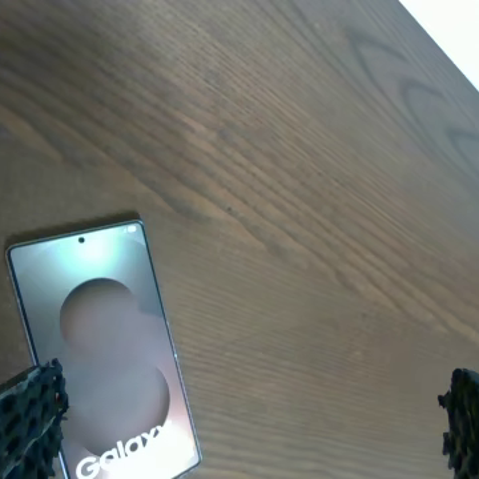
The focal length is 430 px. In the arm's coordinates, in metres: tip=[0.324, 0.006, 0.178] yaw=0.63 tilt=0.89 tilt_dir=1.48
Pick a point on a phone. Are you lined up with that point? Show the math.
Phone: pixel (95, 321)
Going straight down, the gripper lands at: (52, 344)
Offset right in the picture ≈ 0.022 m
Offset up in the picture ≈ 0.012 m
Picture right, in the arm's axes = (cos(yaw), sin(yaw)) = (cos(0.63), sin(0.63)) = (0.808, 0.589)
Picture up, in the arm's axes = (-sin(yaw), cos(yaw)) = (-0.589, 0.808)
Move = offset right * picture right + offset up * picture up = 0.022 * (0.808, 0.589) + 0.012 * (-0.589, 0.808) = (0.011, 0.023) m
New position = tip + move = (0.324, 0.006) + (0.011, 0.023) = (0.335, 0.029) m
Length of the move = sqrt(0.011^2 + 0.023^2) = 0.025 m
Lined up (within 0.02 m)? 0.025 >= 0.02, so no
